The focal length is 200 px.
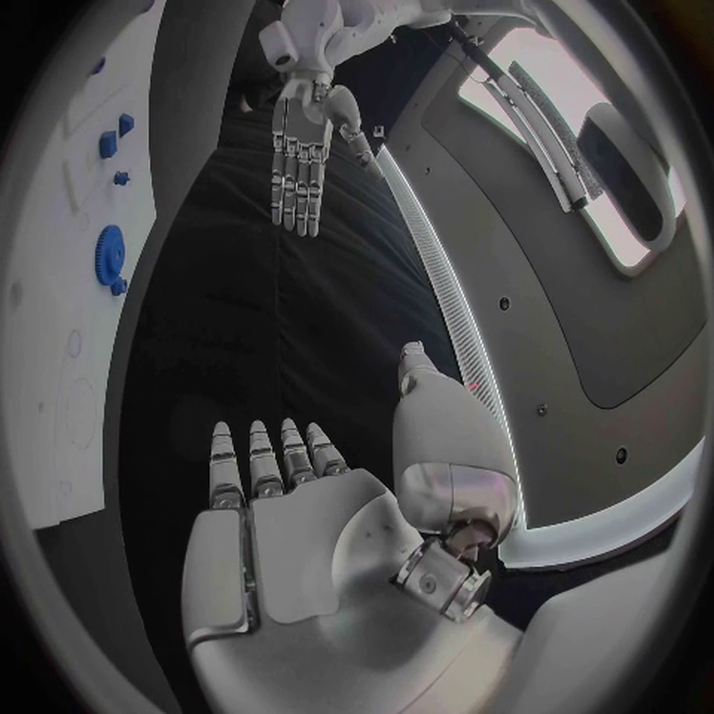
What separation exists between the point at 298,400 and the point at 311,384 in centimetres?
6.9

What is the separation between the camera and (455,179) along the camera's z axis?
1536 millimetres

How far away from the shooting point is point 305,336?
709 millimetres

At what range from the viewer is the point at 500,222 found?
1.245 meters

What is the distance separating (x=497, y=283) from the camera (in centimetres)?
130.2

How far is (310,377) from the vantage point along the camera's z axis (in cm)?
65.1

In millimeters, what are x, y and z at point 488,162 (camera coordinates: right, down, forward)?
(1155, -1324, 1161)

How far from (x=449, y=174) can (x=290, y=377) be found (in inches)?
85.19

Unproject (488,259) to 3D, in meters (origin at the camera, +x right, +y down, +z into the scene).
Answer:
(1.123, -0.646, 1.359)

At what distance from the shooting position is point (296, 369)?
634 millimetres

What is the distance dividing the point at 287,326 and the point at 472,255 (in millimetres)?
1577

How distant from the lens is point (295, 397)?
23.16 inches

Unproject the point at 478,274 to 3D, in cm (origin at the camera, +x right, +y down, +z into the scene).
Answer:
(101.1, -53.4, 137.8)

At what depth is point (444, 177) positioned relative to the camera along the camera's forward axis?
5.290ft

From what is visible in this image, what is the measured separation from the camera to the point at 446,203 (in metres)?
1.572
